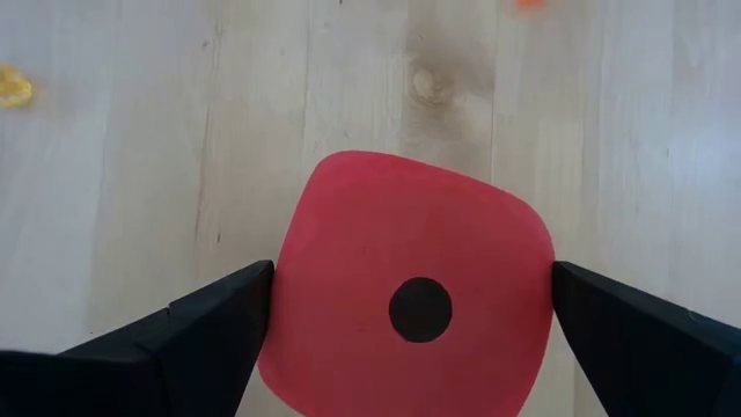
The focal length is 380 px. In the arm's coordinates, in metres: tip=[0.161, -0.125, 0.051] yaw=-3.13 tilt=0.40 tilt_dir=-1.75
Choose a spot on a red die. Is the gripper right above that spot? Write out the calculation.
Red die: pixel (408, 295)
Where the gripper would land: (408, 278)
Error right in the picture ≈ -0.002 m
Error up in the picture ≈ -0.004 m
Picture right, in the arm's axes = (cos(yaw), sin(yaw)) = (cos(-3.13), sin(-3.13)) = (-1.000, -0.012)
Picture up, in the arm's axes = (-sin(yaw), cos(yaw)) = (0.012, -1.000)
Move = error right × picture right + error up × picture up = -0.002 × (-1.000, -0.012) + (-0.004) × (0.012, -1.000) = (0.002, 0.004) m
New position = tip + move = (0.161, -0.125) + (0.002, 0.004) = (0.163, -0.121) m
Length of the move = √(0.002² + 0.004²) = 0.004 m
Lined up (within 0.02 m)? 0.004 < 0.02, so yes
